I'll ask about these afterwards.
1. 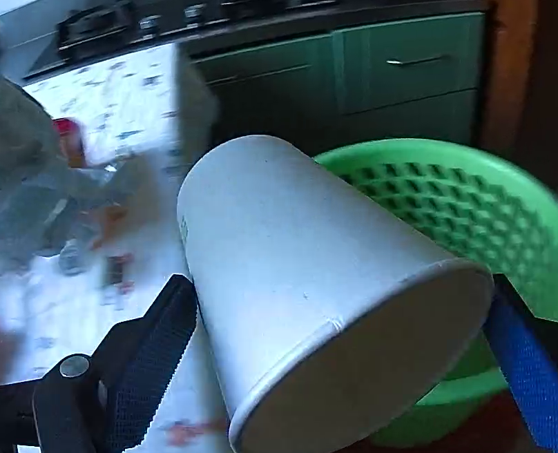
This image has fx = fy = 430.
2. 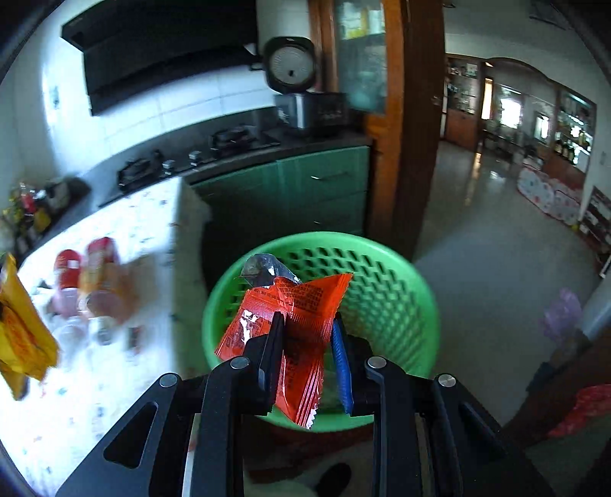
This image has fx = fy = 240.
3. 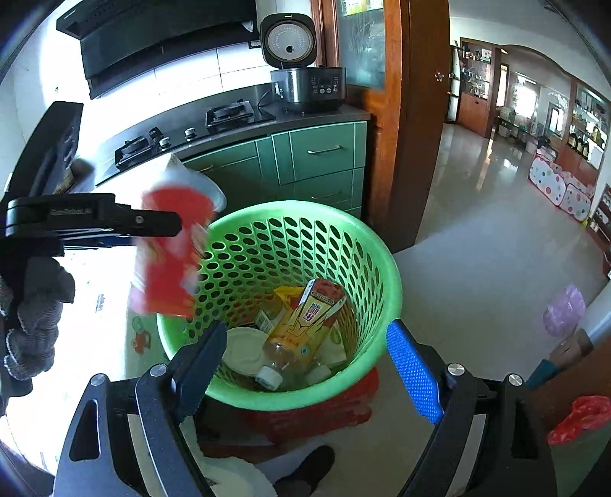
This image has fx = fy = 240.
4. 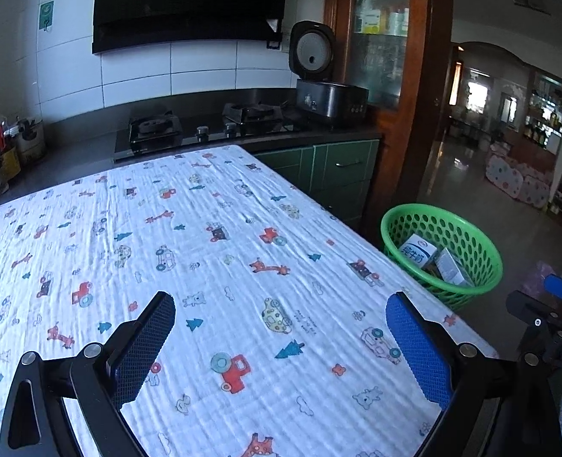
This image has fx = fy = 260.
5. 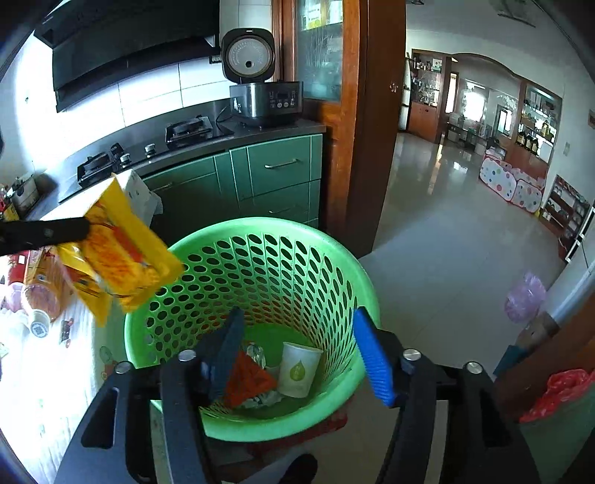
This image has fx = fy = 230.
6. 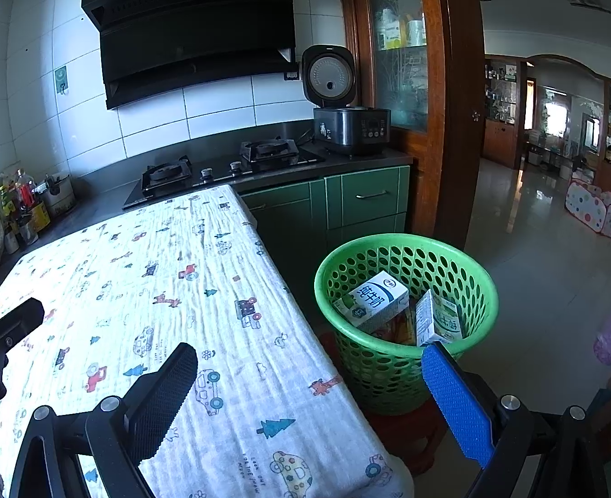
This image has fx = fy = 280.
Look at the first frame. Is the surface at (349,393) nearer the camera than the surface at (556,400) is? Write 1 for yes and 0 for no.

0

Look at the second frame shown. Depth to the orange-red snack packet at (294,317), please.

That's 4.7 inches.

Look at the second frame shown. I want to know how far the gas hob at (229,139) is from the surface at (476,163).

The distance is about 163.0 inches.

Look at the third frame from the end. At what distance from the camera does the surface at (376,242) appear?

The camera is 55.9 inches from the surface at (376,242).

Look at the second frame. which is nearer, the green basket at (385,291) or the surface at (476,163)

The green basket at (385,291) is closer to the camera.

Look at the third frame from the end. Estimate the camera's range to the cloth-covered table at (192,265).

I'd estimate 13.2 inches.

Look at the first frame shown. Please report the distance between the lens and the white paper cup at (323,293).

Roughly 3.1 inches.

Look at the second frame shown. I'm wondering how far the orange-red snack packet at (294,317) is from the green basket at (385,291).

approx 9.9 inches

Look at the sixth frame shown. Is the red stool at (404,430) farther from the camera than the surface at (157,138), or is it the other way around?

The farther one is the surface at (157,138).

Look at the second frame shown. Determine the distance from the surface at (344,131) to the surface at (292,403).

About 42.1 inches.

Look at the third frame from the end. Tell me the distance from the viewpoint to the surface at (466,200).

Roughly 93.3 inches from the viewpoint.

